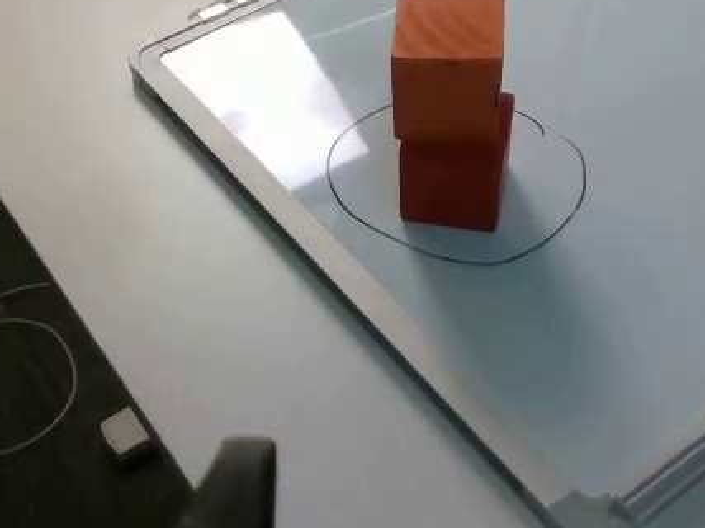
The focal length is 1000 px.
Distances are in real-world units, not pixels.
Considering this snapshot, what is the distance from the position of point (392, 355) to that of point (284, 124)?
0.167 m

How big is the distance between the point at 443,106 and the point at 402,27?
0.040 m

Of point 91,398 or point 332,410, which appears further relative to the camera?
point 91,398

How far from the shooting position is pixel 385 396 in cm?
45.2

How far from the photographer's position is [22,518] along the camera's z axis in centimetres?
128.7

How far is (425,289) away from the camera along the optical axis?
48.6 cm

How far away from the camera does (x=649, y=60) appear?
1.938 feet

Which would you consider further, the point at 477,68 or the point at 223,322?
the point at 223,322

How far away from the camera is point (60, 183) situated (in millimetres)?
547

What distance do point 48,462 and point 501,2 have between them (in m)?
1.068

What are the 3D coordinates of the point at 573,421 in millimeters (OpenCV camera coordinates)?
(94, 67, 438)

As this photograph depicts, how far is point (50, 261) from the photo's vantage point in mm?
511

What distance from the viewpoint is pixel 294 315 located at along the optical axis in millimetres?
484

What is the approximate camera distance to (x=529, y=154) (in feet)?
1.781

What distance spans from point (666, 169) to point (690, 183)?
1.5cm

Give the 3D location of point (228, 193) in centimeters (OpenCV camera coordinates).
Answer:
(-6.7, -3.8, 53.8)

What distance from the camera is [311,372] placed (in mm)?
462

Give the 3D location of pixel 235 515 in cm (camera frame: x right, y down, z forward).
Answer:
(-1.1, 2.4, 9.4)

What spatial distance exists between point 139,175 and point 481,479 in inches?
9.96

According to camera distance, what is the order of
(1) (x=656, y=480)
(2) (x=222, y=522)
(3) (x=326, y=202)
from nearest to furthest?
(2) (x=222, y=522)
(1) (x=656, y=480)
(3) (x=326, y=202)

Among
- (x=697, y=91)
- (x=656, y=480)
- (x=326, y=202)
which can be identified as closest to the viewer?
(x=656, y=480)

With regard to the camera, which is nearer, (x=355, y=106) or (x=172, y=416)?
(x=172, y=416)

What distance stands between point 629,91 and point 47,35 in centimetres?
36.0
